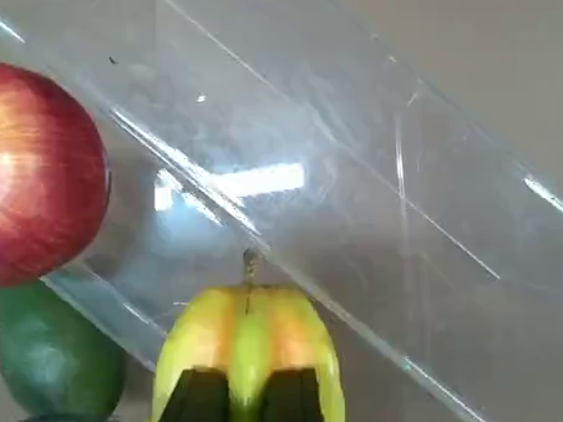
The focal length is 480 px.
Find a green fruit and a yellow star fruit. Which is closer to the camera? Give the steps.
Green fruit: pixel (59, 361), depth ~ 22.6 cm
Yellow star fruit: pixel (249, 325), depth ~ 14.8 cm
Depths: 14.8 < 22.6
Closer: yellow star fruit
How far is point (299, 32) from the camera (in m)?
0.301
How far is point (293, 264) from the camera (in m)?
0.307
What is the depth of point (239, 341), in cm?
14.3
